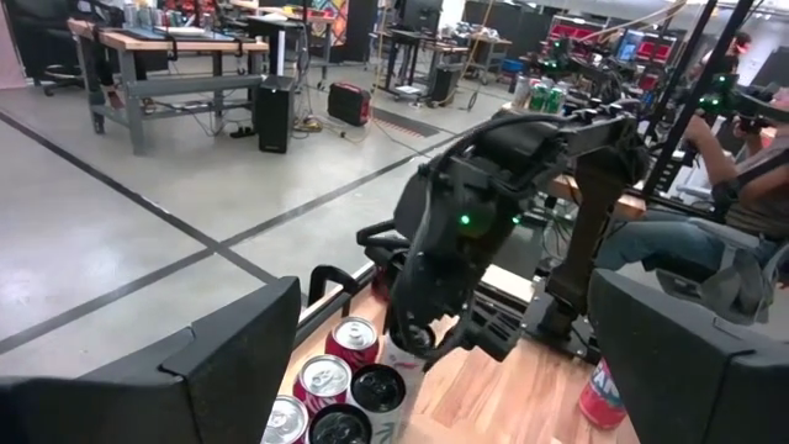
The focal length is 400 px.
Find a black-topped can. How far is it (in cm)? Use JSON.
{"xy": [376, 390], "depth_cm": 37.6}
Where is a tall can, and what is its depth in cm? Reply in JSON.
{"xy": [322, 384], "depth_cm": 41.0}
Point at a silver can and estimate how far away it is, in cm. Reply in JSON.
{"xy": [284, 412], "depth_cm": 37.5}
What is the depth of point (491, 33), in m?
5.01
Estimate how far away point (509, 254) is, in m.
2.53
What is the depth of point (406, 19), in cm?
516.8
